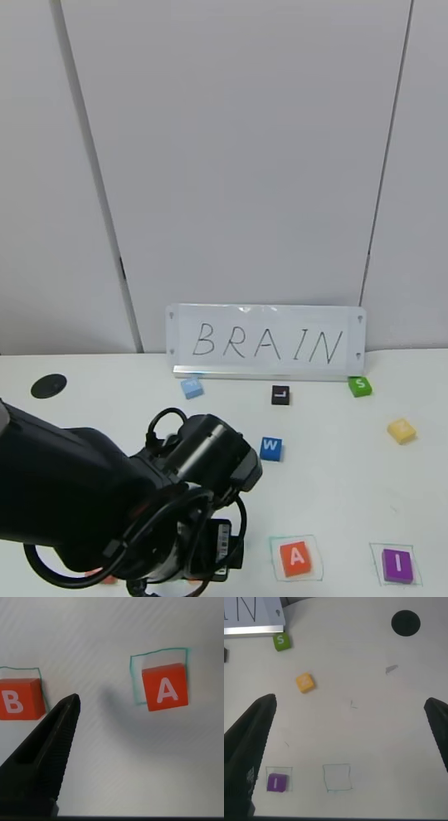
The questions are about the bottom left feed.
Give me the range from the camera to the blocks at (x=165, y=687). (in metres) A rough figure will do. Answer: 0.14
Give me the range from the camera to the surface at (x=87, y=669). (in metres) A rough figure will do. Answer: 0.15
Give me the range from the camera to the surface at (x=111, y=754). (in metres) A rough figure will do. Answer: 0.18
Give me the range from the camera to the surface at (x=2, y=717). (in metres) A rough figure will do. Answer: 0.16
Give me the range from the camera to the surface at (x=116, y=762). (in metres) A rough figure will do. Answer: 0.18
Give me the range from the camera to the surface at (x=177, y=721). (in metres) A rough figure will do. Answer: 0.16
